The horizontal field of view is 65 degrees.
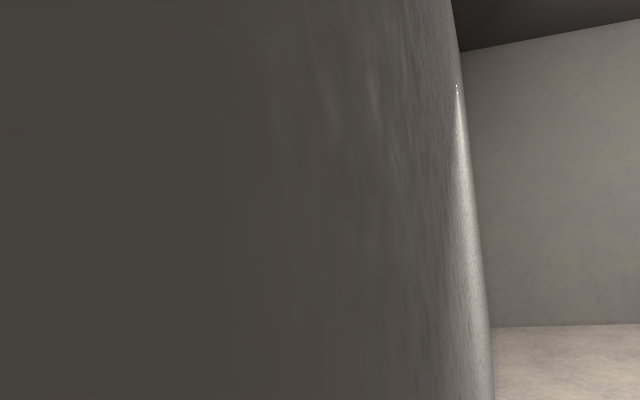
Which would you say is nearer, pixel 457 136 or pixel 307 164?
pixel 307 164

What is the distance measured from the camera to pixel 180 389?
0.108 metres

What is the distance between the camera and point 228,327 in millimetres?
131

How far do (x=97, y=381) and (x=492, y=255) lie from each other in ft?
16.747

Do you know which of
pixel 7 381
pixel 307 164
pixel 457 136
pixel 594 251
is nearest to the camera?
pixel 7 381

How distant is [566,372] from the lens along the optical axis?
3.613 m

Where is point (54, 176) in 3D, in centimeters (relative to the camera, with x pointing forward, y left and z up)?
(8.2, 4.4, 0.4)

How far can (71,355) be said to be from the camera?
0.268 feet

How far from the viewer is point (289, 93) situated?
193 millimetres

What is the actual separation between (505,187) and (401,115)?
464.4 centimetres

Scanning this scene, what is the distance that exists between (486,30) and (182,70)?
459.4 centimetres

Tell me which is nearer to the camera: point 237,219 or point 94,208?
point 94,208

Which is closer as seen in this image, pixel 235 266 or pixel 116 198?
pixel 116 198

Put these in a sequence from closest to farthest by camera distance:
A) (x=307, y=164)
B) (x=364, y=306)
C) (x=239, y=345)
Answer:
(x=239, y=345)
(x=307, y=164)
(x=364, y=306)

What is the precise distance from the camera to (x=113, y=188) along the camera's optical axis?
0.095 metres

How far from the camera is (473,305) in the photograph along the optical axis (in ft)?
5.315

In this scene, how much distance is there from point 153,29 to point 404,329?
1.026 feet

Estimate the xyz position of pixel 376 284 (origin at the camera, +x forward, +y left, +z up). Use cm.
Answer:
(30.2, -3.4, -5.1)

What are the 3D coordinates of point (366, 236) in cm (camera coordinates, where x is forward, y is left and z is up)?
(29.1, -2.7, -2.1)

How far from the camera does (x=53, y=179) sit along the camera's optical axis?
0.270 feet

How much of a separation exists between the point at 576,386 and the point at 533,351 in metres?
0.754

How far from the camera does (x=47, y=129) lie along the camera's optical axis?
82 mm

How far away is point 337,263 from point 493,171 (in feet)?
16.099
